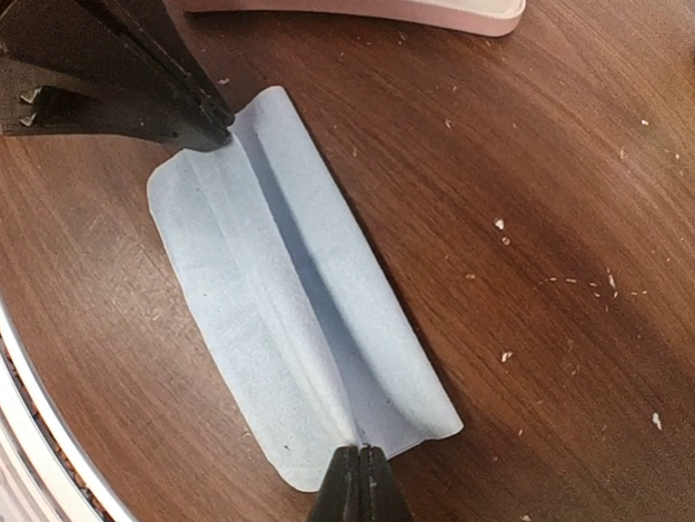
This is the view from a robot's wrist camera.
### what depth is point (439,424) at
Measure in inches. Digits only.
4.4

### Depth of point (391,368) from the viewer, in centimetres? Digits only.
11.6

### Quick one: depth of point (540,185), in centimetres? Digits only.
12.1

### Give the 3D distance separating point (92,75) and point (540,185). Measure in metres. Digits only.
0.139

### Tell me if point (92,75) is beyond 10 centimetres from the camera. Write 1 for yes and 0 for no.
0

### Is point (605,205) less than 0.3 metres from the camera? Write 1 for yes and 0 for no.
1

